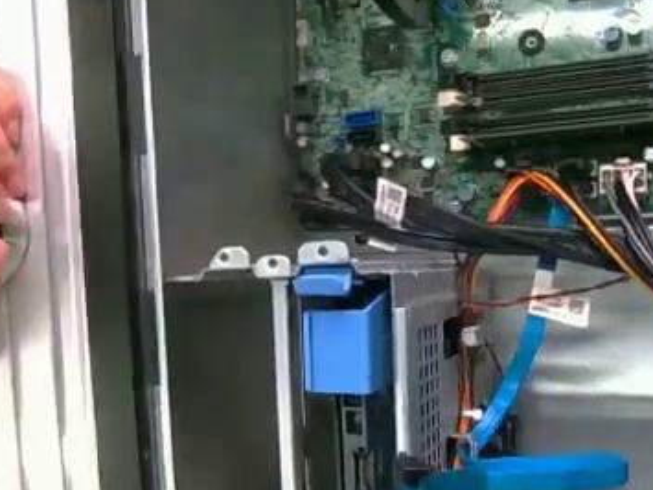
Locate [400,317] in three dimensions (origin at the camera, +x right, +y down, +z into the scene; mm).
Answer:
(24, 23, 232)

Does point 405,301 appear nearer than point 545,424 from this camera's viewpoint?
Yes

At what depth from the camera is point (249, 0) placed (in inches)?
13.59

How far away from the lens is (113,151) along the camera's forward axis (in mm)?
247

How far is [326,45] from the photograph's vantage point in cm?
39.0

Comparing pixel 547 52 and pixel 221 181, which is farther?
pixel 547 52

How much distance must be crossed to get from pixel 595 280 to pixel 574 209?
0.241 ft

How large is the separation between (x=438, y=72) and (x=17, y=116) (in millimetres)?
293

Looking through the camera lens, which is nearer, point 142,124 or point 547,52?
point 142,124

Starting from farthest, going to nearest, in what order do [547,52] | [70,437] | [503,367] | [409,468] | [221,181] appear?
[70,437]
[503,367]
[547,52]
[221,181]
[409,468]

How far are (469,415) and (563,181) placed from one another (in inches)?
4.49

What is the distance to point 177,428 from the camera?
25.4 cm

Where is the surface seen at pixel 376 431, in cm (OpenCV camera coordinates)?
(1.6, 6.1, 23.4)

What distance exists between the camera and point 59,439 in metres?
0.494

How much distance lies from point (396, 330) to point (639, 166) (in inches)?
5.59

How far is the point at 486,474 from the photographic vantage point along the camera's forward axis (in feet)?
0.603

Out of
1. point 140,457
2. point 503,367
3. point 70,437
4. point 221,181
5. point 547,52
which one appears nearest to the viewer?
point 140,457

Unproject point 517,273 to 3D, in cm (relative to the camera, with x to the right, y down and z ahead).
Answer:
(9.6, 1.4, 36.2)

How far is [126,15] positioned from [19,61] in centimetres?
29.6

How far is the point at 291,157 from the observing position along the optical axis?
381mm

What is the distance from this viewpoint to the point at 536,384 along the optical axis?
35.8cm

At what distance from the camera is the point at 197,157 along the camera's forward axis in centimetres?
28.4

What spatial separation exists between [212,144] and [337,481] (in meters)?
0.142
